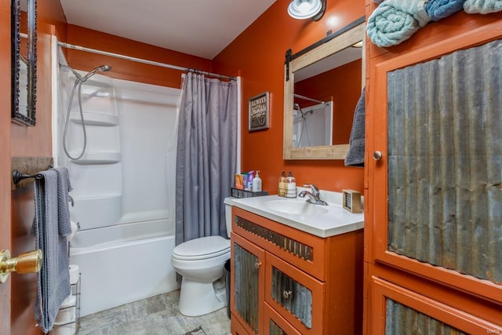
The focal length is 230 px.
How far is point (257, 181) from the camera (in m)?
1.95
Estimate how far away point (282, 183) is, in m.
1.67
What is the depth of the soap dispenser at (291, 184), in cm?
161.0
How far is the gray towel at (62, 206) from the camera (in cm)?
109.7
